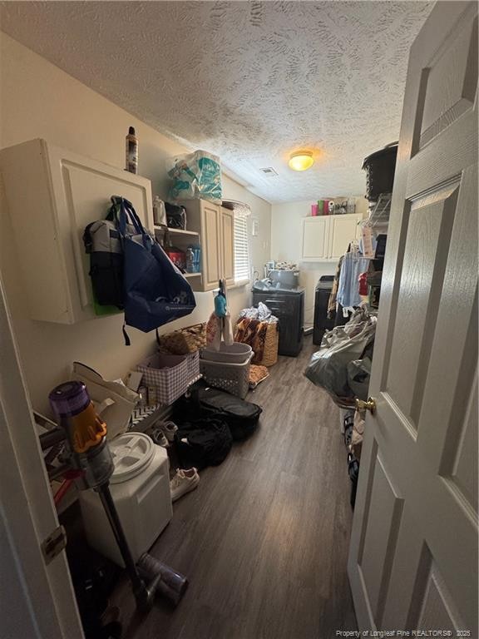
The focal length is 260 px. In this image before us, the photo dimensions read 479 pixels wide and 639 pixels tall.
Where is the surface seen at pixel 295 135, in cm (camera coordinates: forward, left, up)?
(201, -44, 145)

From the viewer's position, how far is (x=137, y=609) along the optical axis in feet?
3.63

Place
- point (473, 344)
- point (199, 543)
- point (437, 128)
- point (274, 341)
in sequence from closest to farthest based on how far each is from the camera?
point (473, 344)
point (437, 128)
point (199, 543)
point (274, 341)

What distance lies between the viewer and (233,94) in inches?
58.9

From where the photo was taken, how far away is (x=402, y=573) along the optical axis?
2.27 feet

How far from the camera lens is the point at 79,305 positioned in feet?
3.99

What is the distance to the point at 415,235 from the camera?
27.0 inches

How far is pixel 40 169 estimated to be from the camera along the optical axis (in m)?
1.06

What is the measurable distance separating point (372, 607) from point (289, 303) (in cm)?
315

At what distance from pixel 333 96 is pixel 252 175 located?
1572mm

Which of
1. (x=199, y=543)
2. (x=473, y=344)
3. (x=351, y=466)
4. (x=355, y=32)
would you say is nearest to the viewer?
(x=473, y=344)

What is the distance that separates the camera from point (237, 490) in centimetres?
167

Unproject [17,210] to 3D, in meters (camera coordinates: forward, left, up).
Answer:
(1.16, 1.01, 0.49)

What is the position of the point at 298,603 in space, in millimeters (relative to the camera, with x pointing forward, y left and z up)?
(1130, -263, -1256)

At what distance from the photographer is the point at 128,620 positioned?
1.08 meters

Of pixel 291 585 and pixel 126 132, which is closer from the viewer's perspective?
pixel 291 585

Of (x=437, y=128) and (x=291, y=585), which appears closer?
(x=437, y=128)

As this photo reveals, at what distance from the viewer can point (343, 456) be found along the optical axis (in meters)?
1.96

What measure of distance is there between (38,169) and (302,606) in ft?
7.18

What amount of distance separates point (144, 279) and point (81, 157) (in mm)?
600

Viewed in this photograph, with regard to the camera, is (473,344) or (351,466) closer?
(473,344)

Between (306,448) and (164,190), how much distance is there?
2.39 meters

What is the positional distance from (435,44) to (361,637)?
192cm
